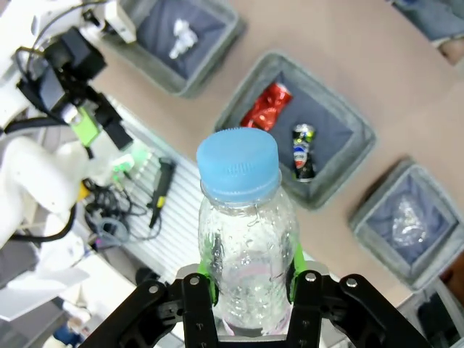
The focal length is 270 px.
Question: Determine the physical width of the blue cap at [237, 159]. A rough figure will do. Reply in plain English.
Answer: It's about 3 centimetres across.

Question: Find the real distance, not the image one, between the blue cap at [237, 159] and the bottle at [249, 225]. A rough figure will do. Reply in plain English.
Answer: Close to 3 centimetres.

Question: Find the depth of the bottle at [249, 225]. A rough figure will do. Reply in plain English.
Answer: Depth: 10 centimetres.

